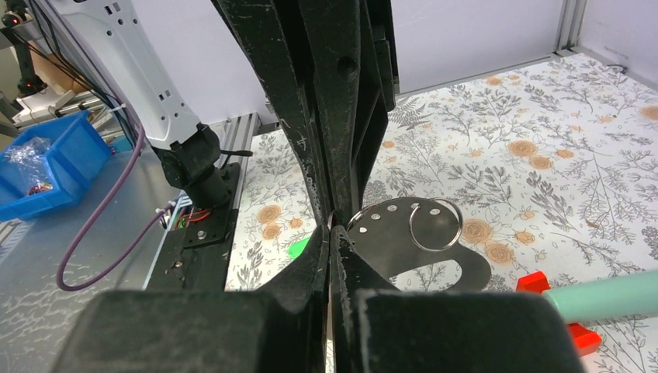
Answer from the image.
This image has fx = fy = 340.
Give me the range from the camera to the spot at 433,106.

About 66 cm from the camera.

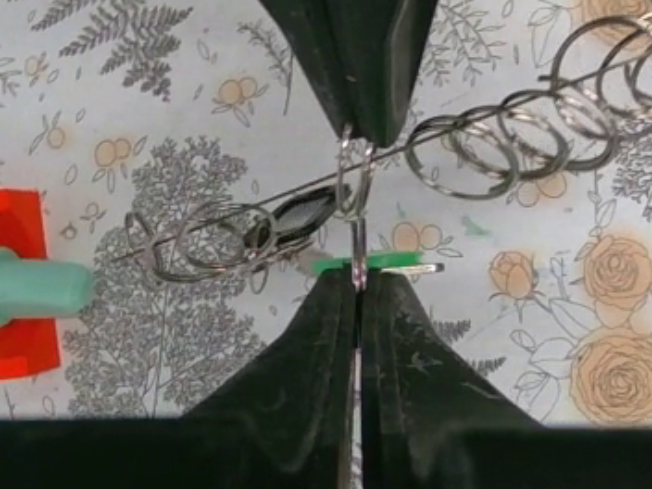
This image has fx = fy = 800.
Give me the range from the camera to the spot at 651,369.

About 30 cm from the camera.

